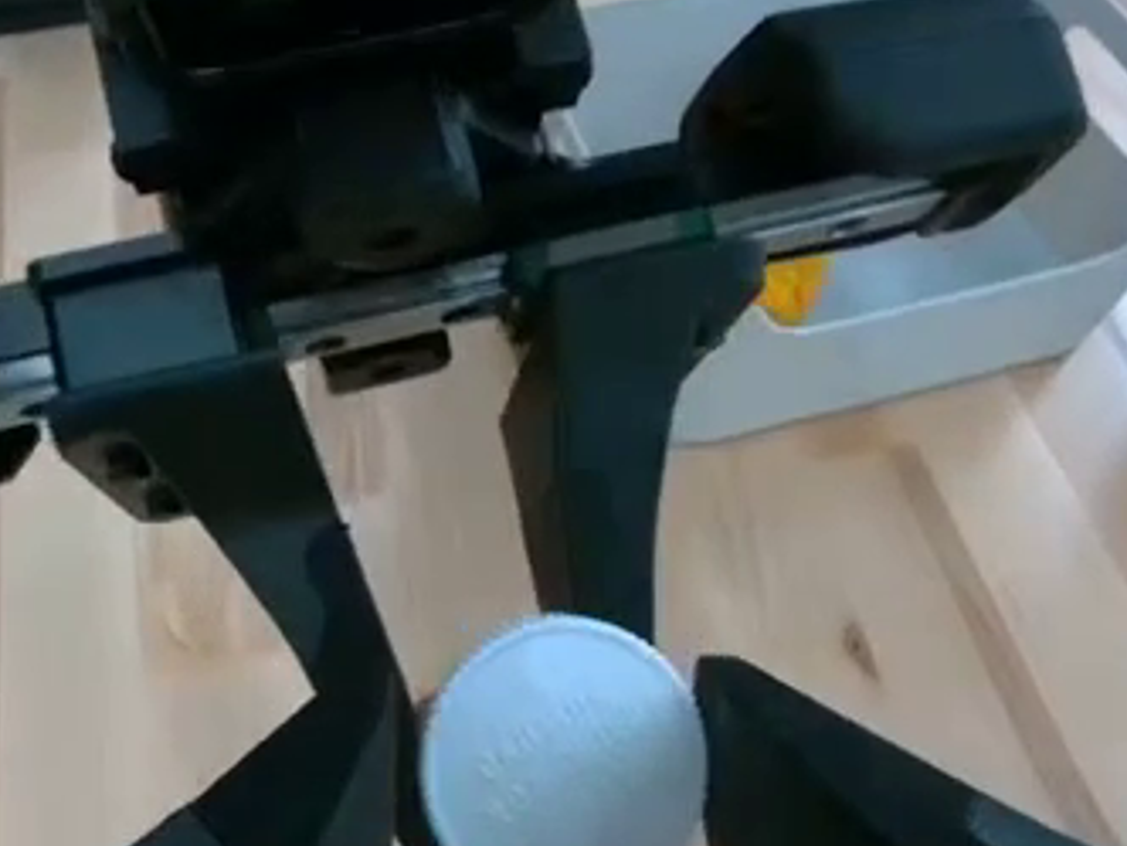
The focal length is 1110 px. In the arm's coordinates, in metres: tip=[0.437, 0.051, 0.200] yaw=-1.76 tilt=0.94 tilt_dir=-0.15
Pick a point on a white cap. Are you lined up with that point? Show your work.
White cap: pixel (561, 735)
Where the gripper would land if it went straight down: (566, 718)
Offset right in the image ≈ 0.000 m
Offset up in the image ≈ -0.005 m
Image right, in the arm's axes = (cos(yaw), sin(yaw)) = (cos(-1.76), sin(-1.76)) = (-0.188, -0.982)
Image up, in the arm's axes = (-sin(yaw), cos(yaw)) = (0.982, -0.188)
Move = offset right * image right + offset up * image up = 0.000 * (-0.188, -0.982) + (-0.005) * (0.982, -0.188) = (-0.005, 0.001) m
Goal = tip + move = (0.437, 0.051) + (-0.005, 0.001) = (0.432, 0.052) m
Length of the move = sqrt((-0.005)^2 + 0.001^2) = 0.005 m
Lined up (within 0.02 m)? 0.005 < 0.02, so yes
